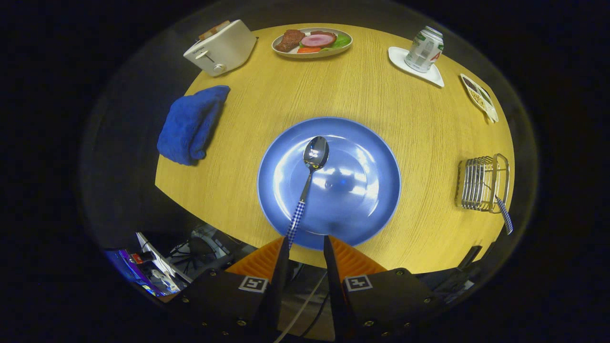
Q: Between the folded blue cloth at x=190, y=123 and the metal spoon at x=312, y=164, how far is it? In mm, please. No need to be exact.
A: Estimated: 253 mm.
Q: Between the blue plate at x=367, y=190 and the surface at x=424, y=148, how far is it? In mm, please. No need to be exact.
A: Estimated: 139 mm.
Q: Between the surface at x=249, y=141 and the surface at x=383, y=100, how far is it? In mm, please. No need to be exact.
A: Estimated: 263 mm.
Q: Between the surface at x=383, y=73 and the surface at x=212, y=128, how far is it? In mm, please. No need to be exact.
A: Estimated: 402 mm.
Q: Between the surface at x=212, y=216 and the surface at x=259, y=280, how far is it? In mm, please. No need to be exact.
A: Estimated: 284 mm.
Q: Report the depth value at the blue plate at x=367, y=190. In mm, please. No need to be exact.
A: Looks like 223 mm.
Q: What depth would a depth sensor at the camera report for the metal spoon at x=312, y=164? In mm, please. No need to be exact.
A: The camera is 228 mm from the metal spoon at x=312, y=164.
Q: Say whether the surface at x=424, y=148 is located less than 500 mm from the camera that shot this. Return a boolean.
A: true
